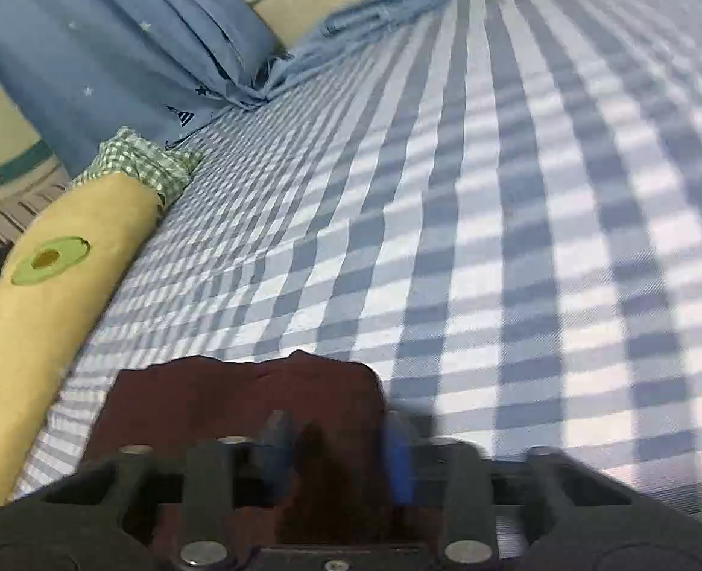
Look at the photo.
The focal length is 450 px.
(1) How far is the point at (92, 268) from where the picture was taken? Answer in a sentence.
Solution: Its depth is about 638 millimeters.
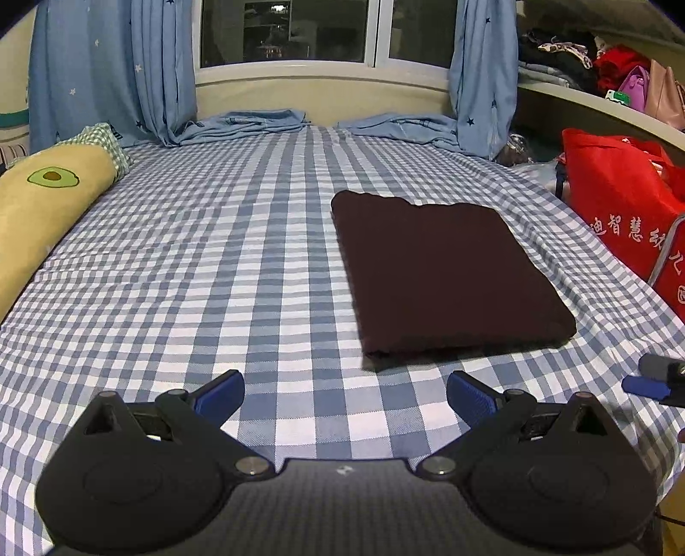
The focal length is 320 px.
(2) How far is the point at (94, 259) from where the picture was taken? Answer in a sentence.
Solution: Its depth is about 416 millimeters.
